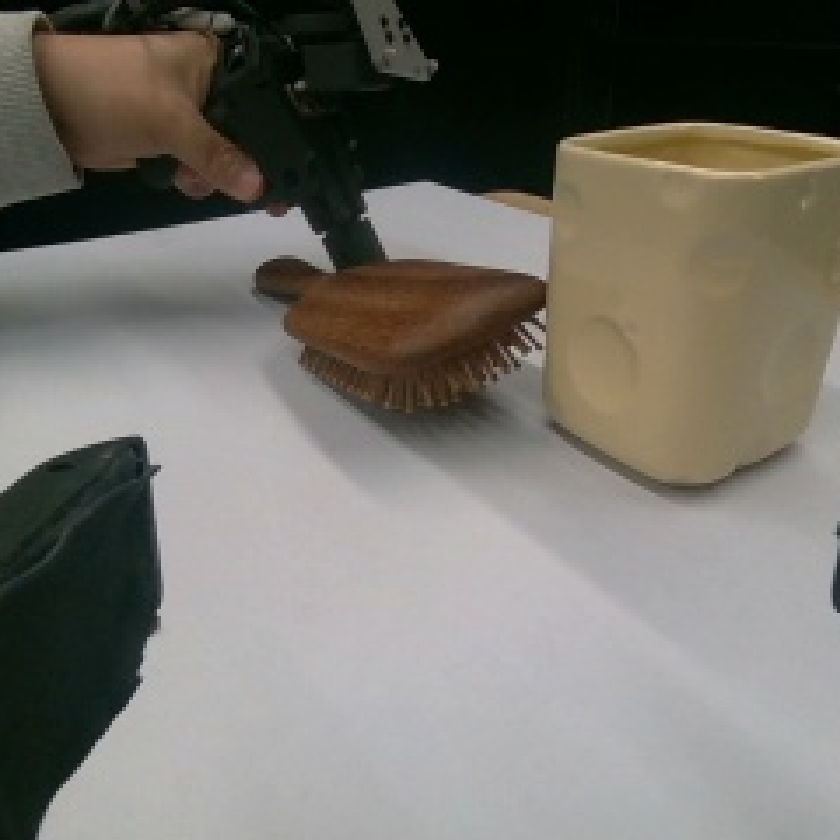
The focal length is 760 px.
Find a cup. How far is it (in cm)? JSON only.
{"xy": [705, 208], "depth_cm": 21.4}
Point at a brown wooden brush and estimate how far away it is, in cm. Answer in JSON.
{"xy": [411, 327], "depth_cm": 28.8}
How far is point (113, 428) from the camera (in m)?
0.321
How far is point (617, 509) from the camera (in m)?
0.262
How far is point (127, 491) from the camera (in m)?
0.081
